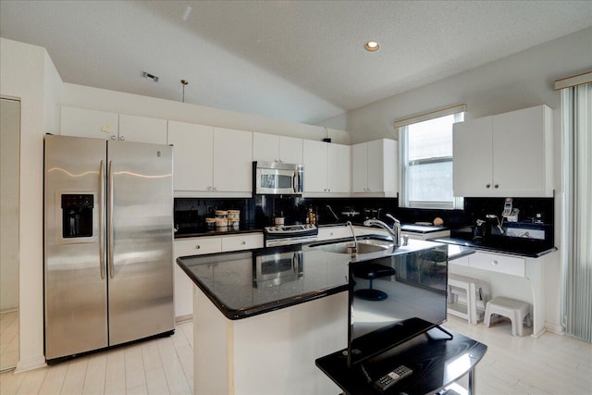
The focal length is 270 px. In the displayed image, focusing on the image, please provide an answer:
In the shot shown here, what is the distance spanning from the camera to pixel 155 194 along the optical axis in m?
2.43

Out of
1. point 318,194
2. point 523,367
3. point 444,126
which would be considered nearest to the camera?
point 523,367

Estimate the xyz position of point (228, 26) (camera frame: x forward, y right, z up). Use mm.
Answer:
(2506, -614, 1567)

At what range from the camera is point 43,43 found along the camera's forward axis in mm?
2730

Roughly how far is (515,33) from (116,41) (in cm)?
384

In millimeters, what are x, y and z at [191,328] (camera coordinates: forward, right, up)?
(2713, -1041, -1303)

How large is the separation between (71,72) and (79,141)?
1800 mm

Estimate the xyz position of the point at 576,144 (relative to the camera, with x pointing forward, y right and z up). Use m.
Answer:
(2.49, 2.55, 0.48)

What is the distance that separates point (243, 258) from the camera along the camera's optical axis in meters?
1.64

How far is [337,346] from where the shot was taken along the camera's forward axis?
53.2 inches

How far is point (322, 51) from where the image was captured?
287cm

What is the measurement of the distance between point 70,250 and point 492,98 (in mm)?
4307

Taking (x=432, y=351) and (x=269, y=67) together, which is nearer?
(x=432, y=351)

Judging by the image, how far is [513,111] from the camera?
268 cm

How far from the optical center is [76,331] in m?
2.16

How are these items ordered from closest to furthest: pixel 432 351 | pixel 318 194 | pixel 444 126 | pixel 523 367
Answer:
pixel 432 351 < pixel 523 367 < pixel 444 126 < pixel 318 194

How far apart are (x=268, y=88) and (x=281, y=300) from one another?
3.43 metres

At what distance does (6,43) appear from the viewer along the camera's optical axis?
2.04m

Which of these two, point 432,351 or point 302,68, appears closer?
point 432,351

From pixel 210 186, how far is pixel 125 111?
1235 millimetres

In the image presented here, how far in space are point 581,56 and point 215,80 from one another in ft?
12.5

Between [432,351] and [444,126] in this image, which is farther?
[444,126]

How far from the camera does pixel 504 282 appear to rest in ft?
9.59
